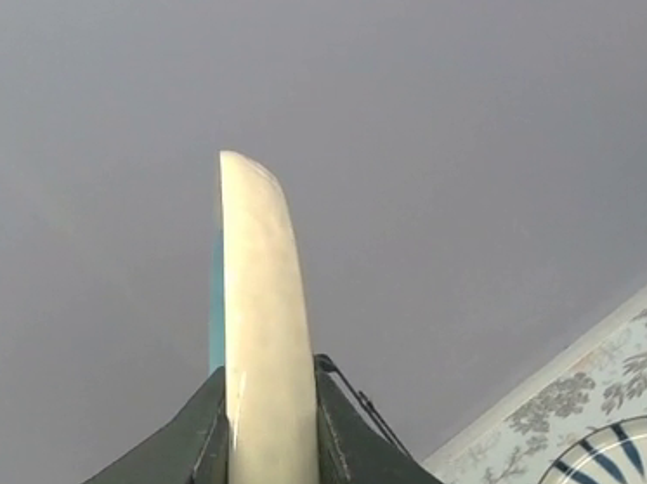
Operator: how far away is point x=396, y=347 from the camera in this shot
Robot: 57.9 centimeters
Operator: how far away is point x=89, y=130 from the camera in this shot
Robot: 42.0 centimeters
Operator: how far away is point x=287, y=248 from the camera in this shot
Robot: 12.8 centimeters
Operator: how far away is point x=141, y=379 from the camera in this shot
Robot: 50.0 centimeters
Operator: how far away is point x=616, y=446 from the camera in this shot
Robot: 53.9 centimeters
